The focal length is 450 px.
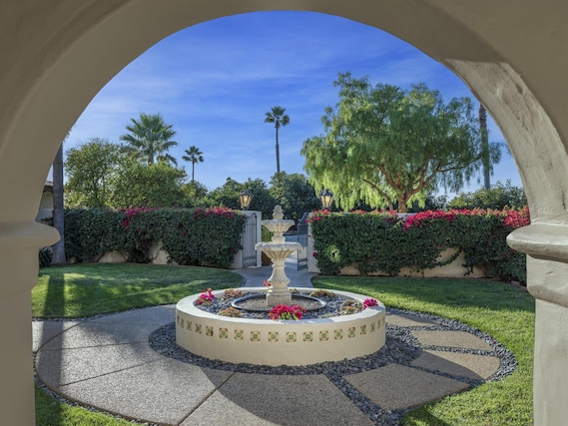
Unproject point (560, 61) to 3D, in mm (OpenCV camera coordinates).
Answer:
(884, -485, 1435)

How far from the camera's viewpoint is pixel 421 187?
2290cm

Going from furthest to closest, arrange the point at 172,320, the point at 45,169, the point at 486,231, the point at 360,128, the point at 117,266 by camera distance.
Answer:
the point at 360,128, the point at 117,266, the point at 486,231, the point at 172,320, the point at 45,169

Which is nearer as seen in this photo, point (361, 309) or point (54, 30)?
point (54, 30)

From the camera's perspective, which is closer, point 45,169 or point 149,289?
point 45,169

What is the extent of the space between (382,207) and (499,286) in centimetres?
1315

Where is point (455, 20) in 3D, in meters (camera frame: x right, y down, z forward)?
(0.55, -0.62, 1.44)

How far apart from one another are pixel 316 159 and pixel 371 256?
982 cm

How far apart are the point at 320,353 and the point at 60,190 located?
49.6 feet

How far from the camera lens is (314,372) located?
5.27 metres

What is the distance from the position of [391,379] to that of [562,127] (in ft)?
13.4

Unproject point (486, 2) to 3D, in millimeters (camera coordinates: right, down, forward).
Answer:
(634, -659, 1403)

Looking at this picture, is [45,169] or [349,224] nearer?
[45,169]

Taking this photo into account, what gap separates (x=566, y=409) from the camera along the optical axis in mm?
1602

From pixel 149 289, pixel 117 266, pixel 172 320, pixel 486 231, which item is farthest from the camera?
pixel 117 266

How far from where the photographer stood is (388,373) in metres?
5.14

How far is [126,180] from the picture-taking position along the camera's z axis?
22.5 m

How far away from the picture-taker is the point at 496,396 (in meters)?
4.44

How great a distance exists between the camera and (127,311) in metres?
8.63

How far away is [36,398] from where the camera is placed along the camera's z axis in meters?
4.35

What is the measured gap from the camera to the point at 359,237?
13.8m

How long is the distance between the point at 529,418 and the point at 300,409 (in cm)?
202

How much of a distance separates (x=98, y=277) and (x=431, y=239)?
980 centimetres
